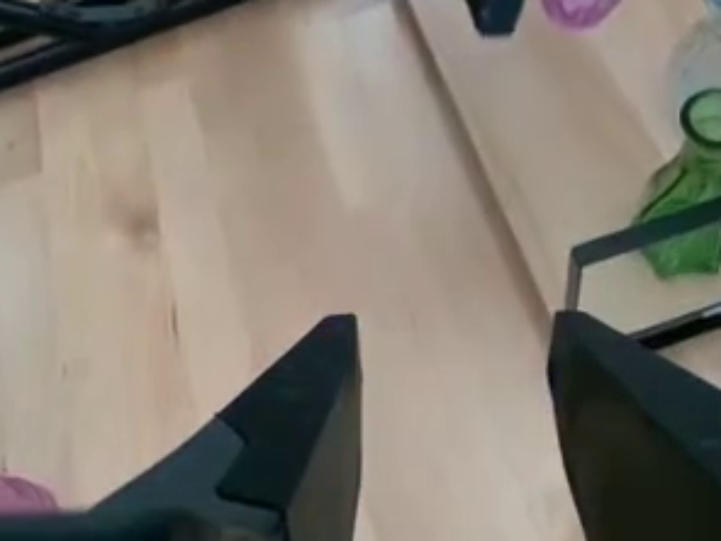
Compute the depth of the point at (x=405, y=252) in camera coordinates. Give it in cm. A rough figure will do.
~57 cm
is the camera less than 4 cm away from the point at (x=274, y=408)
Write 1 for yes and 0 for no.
0
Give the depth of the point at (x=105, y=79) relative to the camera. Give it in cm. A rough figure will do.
~70 cm
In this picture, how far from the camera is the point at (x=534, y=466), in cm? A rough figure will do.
~49 cm
